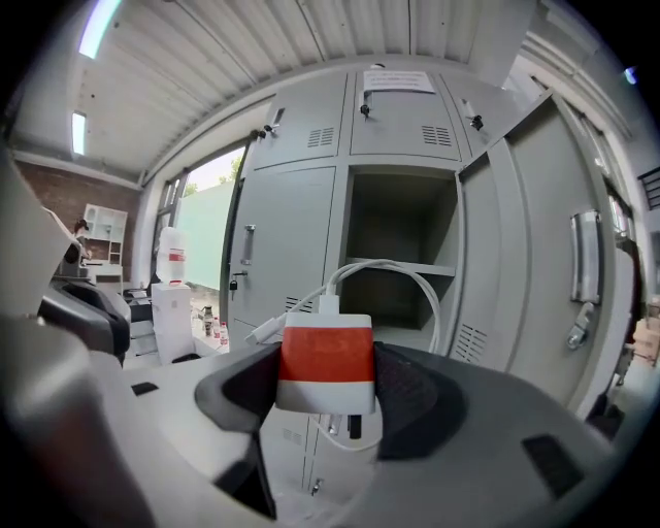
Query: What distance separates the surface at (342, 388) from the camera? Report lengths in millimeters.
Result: 71 mm
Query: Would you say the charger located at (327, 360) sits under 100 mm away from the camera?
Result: yes
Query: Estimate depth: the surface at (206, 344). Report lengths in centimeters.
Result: 102.1 cm
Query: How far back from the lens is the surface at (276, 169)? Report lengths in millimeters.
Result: 373 mm
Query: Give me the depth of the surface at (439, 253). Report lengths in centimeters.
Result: 40.5 cm
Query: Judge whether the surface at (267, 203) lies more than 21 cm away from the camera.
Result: yes
